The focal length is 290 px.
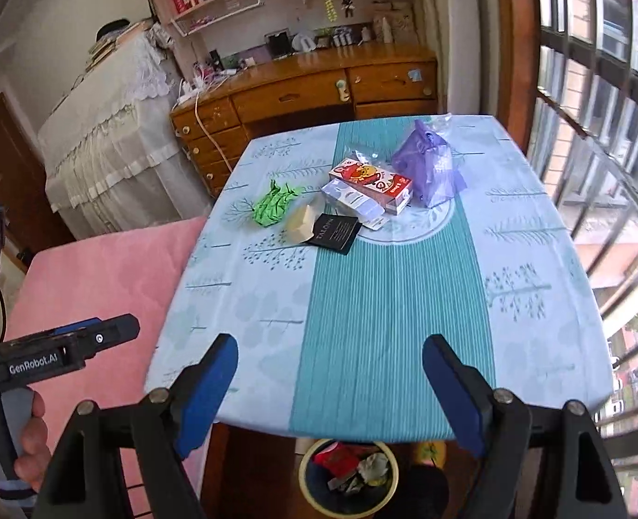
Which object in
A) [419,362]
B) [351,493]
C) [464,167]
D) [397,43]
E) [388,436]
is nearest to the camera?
[388,436]

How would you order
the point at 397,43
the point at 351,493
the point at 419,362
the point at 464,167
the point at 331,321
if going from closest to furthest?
the point at 419,362, the point at 331,321, the point at 464,167, the point at 351,493, the point at 397,43

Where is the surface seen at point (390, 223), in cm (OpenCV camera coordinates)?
(10.8, -5.4, 41.9)

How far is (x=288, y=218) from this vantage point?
450mm

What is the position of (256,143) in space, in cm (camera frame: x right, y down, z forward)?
(-17.0, -31.0, 70.3)

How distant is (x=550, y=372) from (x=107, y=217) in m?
2.12

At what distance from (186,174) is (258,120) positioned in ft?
1.76

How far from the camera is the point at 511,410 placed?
0.06 meters

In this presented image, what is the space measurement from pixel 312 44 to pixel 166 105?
31.46 inches

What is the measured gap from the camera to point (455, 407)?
79 millimetres

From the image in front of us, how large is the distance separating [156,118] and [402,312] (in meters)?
1.43

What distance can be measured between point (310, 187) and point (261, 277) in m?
0.21

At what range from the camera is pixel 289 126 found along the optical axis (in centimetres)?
114.1

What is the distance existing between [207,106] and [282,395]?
1192mm

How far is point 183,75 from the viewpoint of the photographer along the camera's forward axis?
112.5 cm

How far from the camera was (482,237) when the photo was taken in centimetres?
36.3

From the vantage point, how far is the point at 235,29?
43.12 inches

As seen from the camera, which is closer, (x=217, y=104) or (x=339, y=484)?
(x=339, y=484)

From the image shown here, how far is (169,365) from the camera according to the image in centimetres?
35.9

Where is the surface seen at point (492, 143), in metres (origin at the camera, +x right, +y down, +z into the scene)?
(0.368, -0.250, 0.487)

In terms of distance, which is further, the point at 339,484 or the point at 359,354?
the point at 339,484

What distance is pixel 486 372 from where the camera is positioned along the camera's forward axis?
0.843 ft

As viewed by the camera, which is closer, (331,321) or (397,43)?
(331,321)
